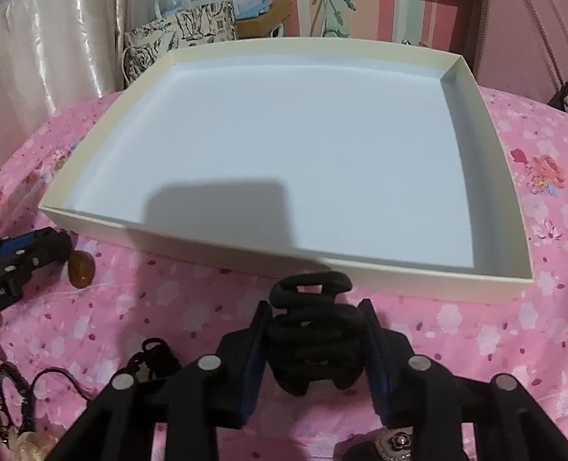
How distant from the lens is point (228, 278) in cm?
16.3

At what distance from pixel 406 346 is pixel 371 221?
9.8 cm

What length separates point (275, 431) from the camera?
114 millimetres

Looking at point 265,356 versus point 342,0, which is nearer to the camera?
point 265,356

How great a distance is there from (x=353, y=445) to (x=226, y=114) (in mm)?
259

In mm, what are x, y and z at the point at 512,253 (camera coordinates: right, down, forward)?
(118, 12, 121)

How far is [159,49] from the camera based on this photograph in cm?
44.9

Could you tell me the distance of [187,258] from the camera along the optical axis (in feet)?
0.546

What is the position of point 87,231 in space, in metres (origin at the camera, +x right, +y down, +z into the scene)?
(-0.144, 0.001, 0.182)

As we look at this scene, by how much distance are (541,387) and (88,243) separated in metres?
0.310

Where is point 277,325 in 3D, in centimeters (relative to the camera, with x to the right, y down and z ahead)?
(-0.3, 3.3, 9.9)

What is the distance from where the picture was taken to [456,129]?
8.01 inches

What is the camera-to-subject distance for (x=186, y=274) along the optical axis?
16.8 centimetres

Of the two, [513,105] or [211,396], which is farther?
[513,105]

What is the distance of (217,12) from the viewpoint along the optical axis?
0.455 metres

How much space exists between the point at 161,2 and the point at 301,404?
2.752 ft

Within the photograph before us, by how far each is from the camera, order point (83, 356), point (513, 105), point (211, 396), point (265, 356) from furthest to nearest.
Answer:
point (513, 105) > point (83, 356) > point (265, 356) > point (211, 396)

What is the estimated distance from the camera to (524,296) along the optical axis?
0.127m

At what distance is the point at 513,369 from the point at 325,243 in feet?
0.424

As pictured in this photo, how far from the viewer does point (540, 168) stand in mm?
170

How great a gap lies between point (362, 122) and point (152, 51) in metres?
0.502

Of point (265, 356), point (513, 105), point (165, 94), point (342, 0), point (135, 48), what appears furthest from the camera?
point (342, 0)

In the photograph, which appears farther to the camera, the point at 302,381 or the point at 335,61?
the point at 335,61
